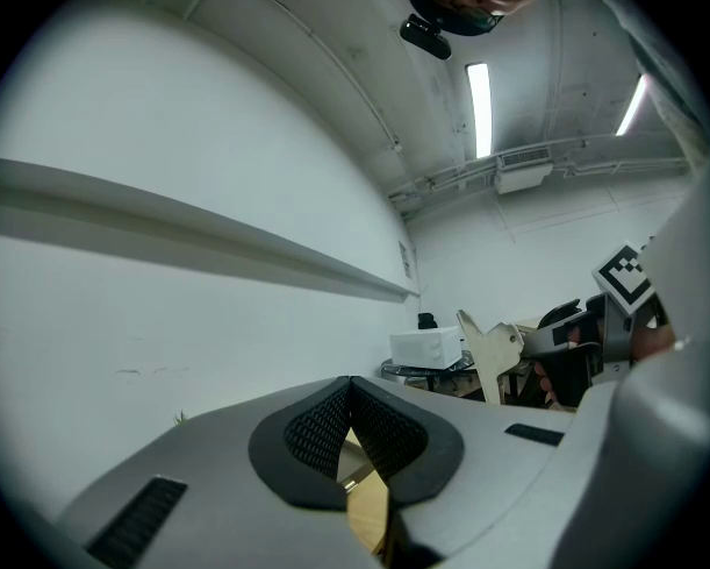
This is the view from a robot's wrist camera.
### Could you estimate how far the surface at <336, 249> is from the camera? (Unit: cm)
107 cm

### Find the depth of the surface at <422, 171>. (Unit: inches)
102 in

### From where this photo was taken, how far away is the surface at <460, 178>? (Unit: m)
2.55 m

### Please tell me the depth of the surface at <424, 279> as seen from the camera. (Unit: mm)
3244 mm

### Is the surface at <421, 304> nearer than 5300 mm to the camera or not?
yep

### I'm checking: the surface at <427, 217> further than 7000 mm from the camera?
nope

